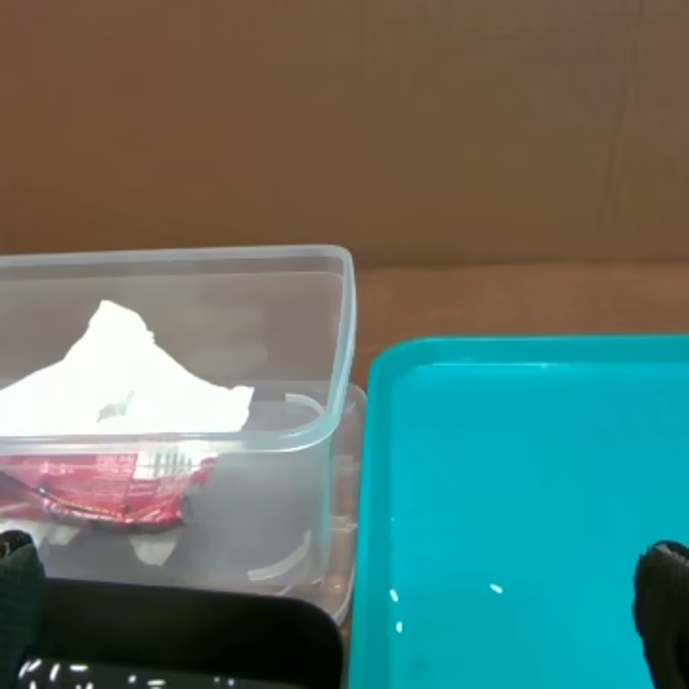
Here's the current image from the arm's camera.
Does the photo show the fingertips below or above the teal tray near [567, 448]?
below
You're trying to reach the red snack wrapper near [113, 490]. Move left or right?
left
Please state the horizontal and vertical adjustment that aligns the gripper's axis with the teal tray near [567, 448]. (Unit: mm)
right 130 mm, down 141 mm
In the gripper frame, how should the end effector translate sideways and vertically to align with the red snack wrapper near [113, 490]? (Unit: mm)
left 97 mm, down 98 mm
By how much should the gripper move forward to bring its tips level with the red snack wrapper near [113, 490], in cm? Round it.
14 cm
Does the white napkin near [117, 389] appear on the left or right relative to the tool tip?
left
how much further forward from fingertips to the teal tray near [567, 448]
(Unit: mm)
228 mm
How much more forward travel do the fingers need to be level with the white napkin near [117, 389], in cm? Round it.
24 cm
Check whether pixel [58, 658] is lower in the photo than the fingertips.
yes
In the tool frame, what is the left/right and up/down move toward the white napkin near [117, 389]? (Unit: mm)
left 130 mm, down 106 mm
